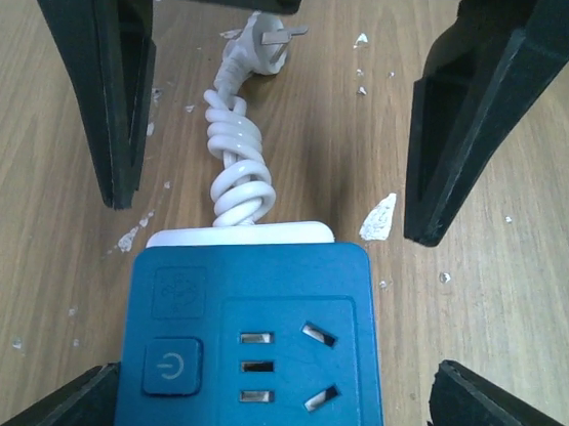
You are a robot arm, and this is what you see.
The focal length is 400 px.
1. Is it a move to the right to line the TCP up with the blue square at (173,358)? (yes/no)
No.
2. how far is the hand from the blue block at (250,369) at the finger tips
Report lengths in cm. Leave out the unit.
1.0
